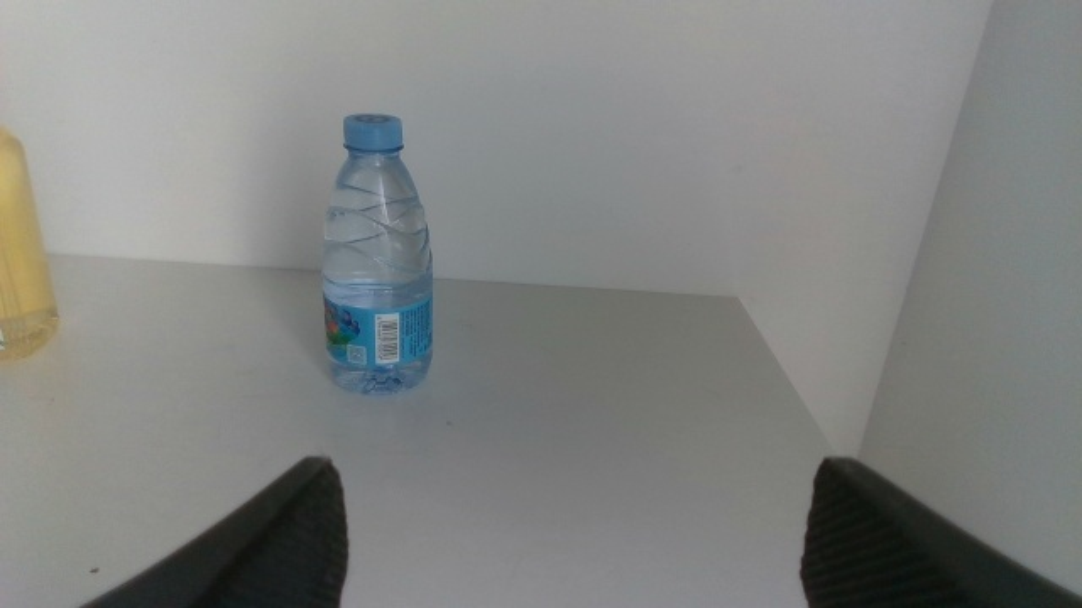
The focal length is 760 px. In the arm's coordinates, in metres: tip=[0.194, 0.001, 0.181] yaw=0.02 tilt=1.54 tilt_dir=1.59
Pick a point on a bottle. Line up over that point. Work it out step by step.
Bottle: at (377, 255)
Going straight down, the gripper lands: below the image
Offset right in the image ≈ -0.100 m
Offset up in the image ≈ 0.337 m
Image right, in the arm's axes = (cos(yaw), sin(yaw)) = (cos(0.02), sin(0.02)) = (1.000, 0.020)
Image up, in the arm's axes = (-sin(yaw), cos(yaw)) = (-0.020, 1.000)
Move = offset right × image right + offset up × image up = -0.100 × (1.000, 0.020) + 0.337 × (-0.020, 1.000) = (-0.107, 0.335) m
New position = tip + move = (0.194, 0.001) + (-0.107, 0.335) = (0.087, 0.336) m
Distance to move = √((-0.107)² + 0.335²) = 0.352 m
Already lined up (within 0.02 m)? 0.352 ≥ 0.02, so no
